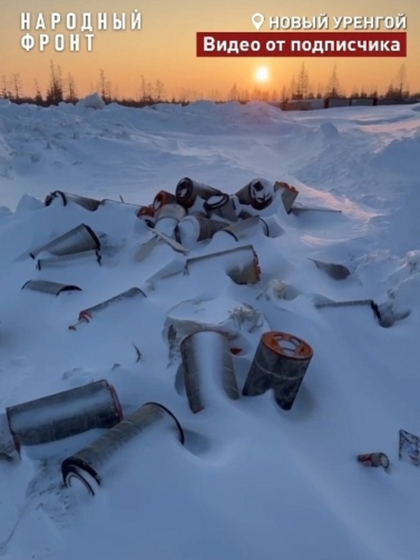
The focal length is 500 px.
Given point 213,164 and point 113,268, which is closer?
point 113,268

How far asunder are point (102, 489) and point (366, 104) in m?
28.8

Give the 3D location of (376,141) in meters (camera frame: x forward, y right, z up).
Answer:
(11.52, 3.85, 3.20)

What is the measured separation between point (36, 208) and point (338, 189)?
5.15 m

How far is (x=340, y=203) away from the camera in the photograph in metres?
7.85

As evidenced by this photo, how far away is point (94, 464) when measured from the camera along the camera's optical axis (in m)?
2.33

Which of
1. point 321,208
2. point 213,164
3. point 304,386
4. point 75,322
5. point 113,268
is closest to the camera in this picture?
point 304,386

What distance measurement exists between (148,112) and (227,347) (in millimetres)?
18693

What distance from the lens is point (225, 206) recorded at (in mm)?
6242

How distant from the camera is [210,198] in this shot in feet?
20.6

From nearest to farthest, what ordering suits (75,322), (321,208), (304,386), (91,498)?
(91,498) → (304,386) → (75,322) → (321,208)

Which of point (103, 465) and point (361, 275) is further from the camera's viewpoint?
point (361, 275)

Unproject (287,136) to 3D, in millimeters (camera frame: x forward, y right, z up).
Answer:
(16516, 2567, 4770)

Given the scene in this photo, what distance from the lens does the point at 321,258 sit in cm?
525

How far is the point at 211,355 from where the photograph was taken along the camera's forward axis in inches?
123

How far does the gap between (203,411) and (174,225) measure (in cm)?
325

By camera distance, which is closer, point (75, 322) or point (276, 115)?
point (75, 322)

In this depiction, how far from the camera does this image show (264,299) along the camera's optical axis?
413cm

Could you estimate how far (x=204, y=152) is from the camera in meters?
14.3

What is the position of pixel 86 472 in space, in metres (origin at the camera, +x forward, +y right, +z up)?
(2.31, -0.57, -0.90)

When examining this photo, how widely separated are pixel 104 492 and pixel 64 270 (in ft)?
10.9

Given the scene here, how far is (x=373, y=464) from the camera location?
278 cm

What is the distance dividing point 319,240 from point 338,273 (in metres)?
1.05
